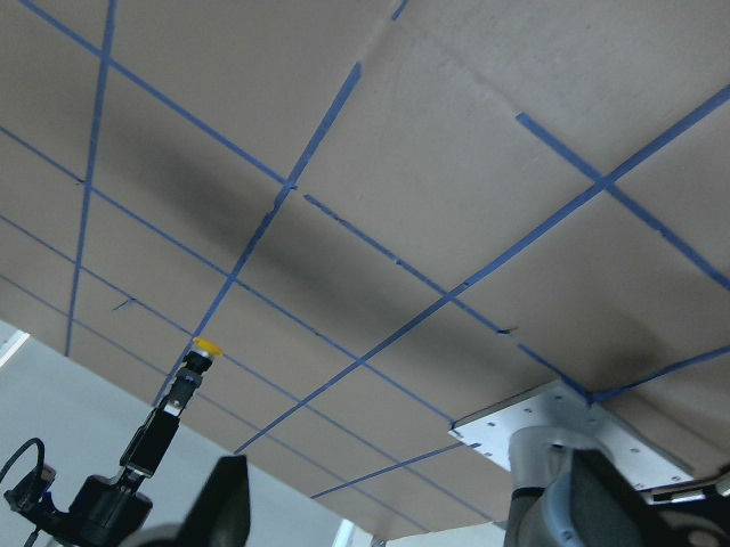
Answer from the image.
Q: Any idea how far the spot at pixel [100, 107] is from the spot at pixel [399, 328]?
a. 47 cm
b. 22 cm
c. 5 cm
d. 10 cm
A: a
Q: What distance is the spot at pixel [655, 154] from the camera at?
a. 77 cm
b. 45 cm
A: b
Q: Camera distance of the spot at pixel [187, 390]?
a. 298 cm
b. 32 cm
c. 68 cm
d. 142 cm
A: c
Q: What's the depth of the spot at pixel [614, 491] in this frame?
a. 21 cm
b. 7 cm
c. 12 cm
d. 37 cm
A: c
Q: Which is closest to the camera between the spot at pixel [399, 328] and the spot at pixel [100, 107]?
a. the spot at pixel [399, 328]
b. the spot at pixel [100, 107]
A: b
